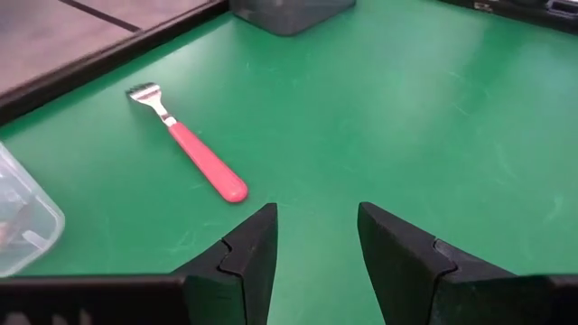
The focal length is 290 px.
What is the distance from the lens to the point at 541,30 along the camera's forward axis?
41.4 centimetres

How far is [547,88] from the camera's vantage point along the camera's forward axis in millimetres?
326

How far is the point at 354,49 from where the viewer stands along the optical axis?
0.374m

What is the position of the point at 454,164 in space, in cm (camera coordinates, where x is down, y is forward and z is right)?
(-0.1, 25.3, 14.2)

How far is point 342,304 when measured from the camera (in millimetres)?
179

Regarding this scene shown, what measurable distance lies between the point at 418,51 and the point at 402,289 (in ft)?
1.217

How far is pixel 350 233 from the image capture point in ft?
0.690

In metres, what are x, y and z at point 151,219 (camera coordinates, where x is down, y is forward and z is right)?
(0.040, 0.214, -0.103)

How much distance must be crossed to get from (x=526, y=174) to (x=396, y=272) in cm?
24.5

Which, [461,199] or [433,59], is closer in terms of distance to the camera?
[461,199]

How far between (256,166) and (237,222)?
0.054m

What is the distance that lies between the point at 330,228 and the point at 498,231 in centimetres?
12.4

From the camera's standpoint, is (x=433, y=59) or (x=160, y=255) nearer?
(x=160, y=255)

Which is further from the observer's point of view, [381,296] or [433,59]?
[433,59]

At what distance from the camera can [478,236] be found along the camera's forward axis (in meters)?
0.211

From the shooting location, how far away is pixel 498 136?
277 millimetres

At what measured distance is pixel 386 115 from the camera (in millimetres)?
294
